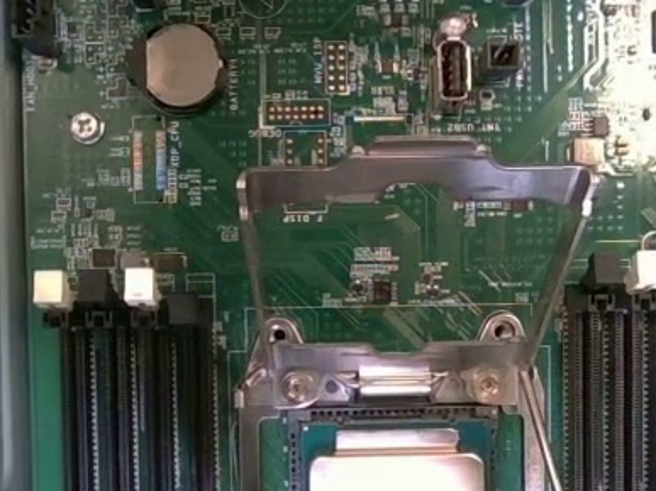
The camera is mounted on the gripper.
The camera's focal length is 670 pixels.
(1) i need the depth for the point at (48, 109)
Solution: 17.0cm.
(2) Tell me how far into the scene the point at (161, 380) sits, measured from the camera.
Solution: 16.2cm.
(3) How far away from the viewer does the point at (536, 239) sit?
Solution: 16.7cm.
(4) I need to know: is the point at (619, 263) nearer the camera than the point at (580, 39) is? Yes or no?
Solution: Yes.
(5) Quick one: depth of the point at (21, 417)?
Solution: 16.1cm.
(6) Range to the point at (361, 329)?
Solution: 16.6cm.
